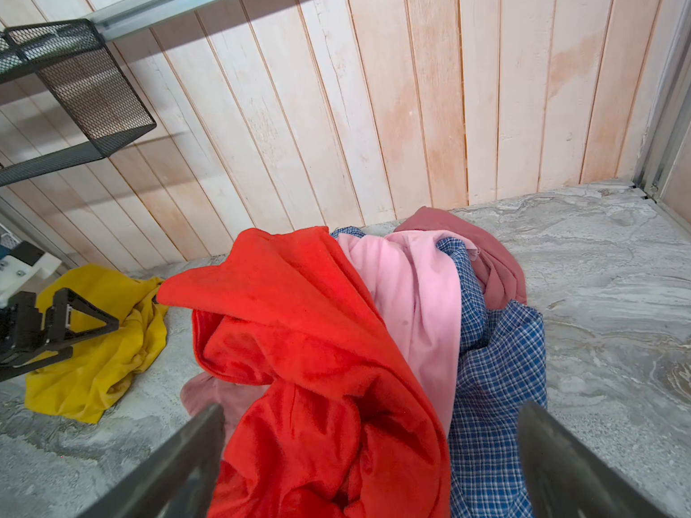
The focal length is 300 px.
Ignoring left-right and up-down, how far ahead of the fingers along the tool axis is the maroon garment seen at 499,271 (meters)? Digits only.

0.260

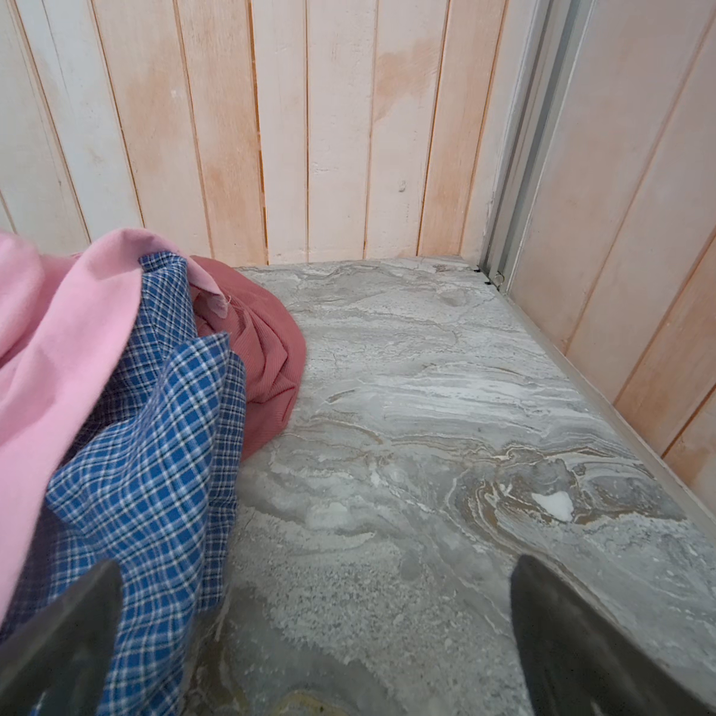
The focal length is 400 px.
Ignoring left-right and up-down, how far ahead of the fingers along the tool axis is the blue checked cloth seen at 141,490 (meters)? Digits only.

0.037

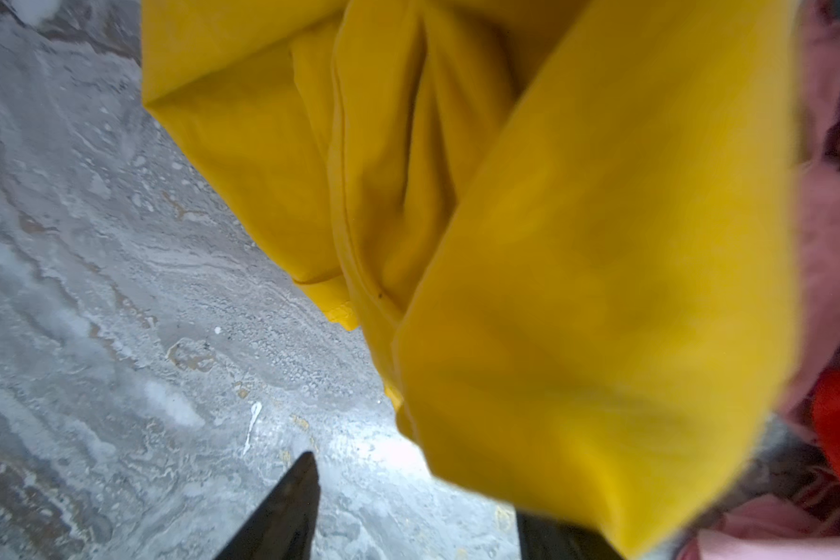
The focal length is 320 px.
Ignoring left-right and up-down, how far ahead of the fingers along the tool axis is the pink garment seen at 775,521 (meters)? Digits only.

0.058

